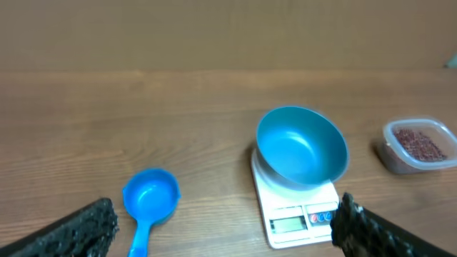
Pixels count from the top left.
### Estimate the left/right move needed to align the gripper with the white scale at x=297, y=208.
right by 12cm

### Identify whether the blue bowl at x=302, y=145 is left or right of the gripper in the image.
right

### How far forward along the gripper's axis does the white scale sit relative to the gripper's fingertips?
25cm

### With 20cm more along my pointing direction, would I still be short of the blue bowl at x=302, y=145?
yes

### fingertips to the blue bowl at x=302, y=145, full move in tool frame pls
right by 15cm, down by 17cm, forward by 35cm

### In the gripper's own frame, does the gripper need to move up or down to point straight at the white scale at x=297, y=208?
down

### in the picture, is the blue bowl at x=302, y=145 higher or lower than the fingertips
higher

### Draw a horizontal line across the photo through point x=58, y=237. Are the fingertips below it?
no

